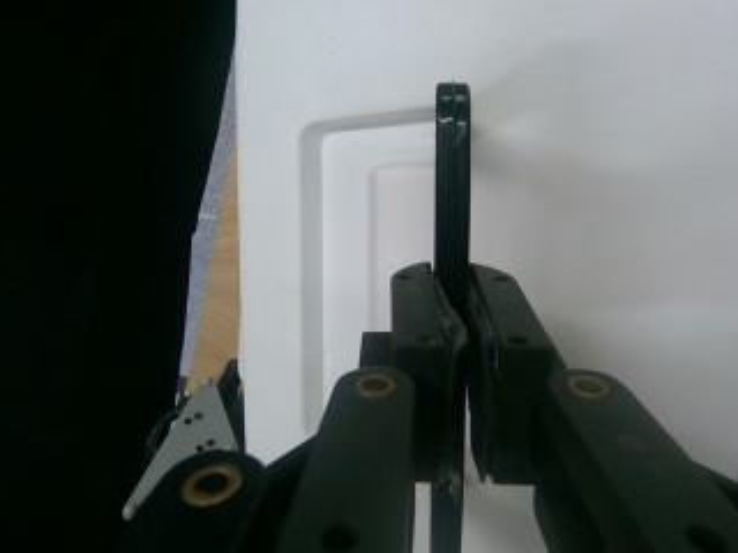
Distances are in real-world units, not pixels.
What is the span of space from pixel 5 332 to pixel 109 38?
0.614m

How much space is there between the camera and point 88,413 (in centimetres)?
110.1

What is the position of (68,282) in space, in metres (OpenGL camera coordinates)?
(-0.615, -0.012, -1.073)

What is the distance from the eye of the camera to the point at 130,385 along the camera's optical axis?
1164 mm

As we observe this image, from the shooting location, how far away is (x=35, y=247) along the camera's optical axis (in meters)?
1.024

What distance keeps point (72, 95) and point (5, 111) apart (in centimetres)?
11.8

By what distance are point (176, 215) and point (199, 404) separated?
996 millimetres

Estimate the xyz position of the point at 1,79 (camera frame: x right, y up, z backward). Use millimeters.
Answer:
(-657, 355, -945)

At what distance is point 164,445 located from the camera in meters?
0.327

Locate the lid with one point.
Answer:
(656, 231)

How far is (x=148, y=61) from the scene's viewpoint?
1.112 meters

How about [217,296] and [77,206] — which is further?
[77,206]

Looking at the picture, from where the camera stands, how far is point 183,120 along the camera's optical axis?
3.969 ft

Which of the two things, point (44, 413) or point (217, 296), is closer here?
point (217, 296)

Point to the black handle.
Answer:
[450,173]

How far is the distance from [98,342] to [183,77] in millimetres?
624

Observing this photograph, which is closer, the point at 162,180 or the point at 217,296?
the point at 217,296

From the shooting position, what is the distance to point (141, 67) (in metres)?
1.106

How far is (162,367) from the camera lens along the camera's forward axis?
121.9 centimetres
